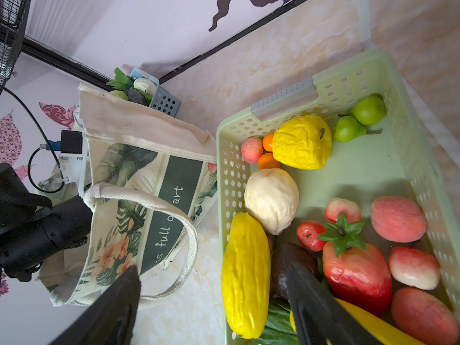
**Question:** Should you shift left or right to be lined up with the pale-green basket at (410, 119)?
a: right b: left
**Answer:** a: right

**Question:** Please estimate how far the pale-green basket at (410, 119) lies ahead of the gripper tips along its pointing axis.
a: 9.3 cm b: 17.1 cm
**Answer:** a: 9.3 cm

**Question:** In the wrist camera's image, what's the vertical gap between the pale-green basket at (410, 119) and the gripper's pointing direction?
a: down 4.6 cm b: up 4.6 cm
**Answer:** b: up 4.6 cm

